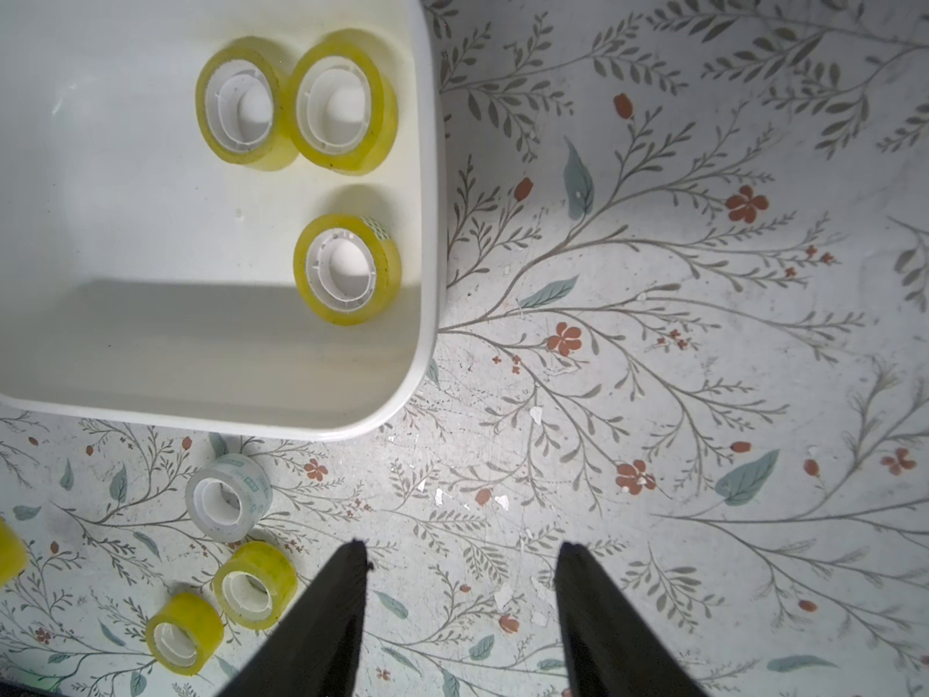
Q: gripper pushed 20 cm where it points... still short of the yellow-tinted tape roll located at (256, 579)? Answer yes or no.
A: No.
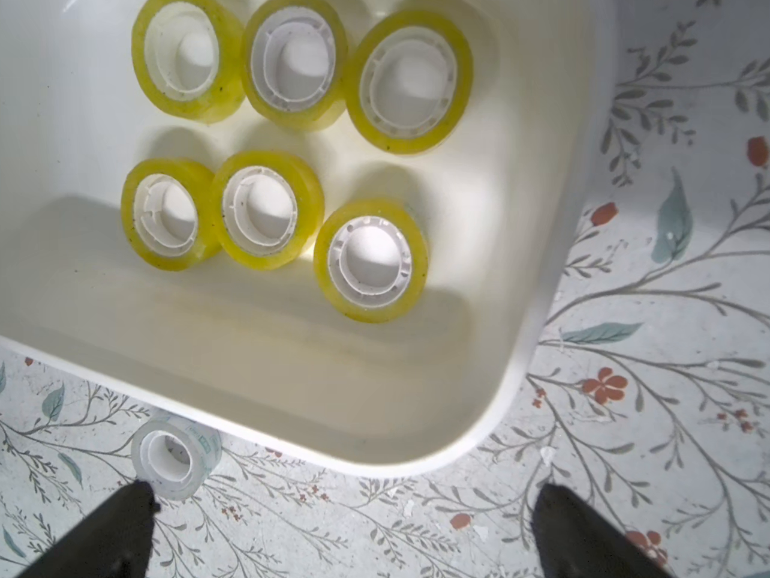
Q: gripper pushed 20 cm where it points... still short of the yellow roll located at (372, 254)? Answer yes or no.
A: No.
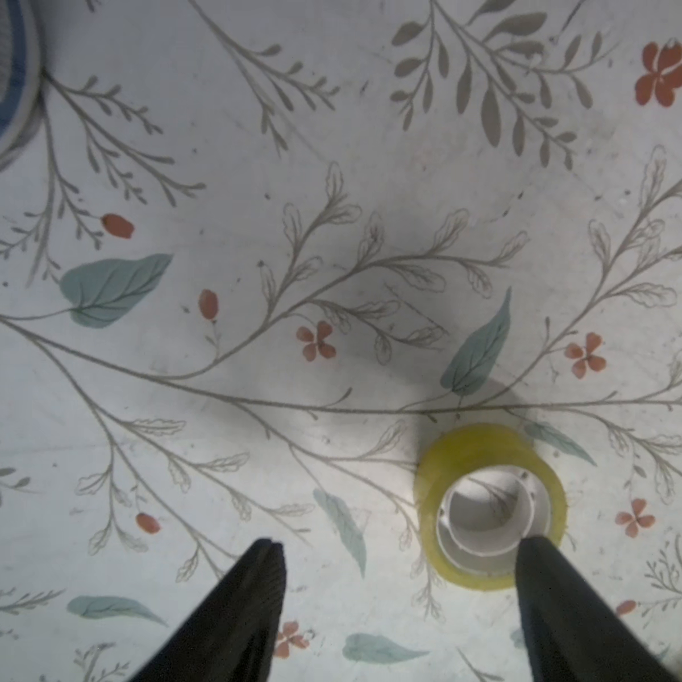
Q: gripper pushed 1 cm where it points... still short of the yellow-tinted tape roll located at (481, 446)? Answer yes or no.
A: Yes.
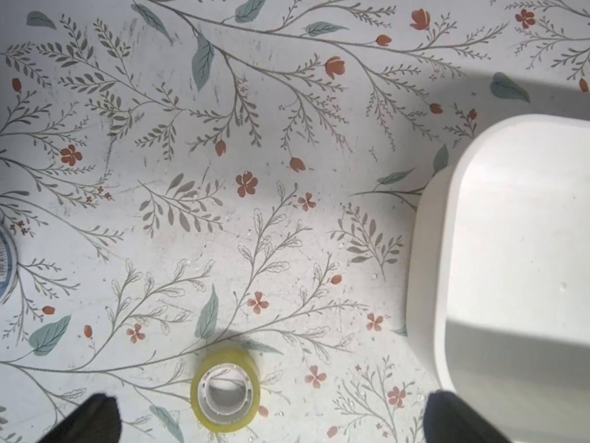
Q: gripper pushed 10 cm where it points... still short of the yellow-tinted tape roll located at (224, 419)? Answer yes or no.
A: No.
